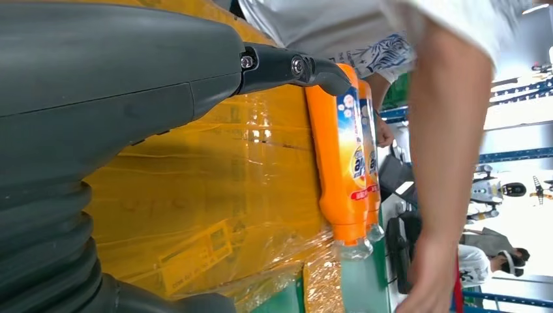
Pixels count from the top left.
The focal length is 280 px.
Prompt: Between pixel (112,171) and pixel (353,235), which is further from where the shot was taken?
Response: Pixel (353,235) is further away.

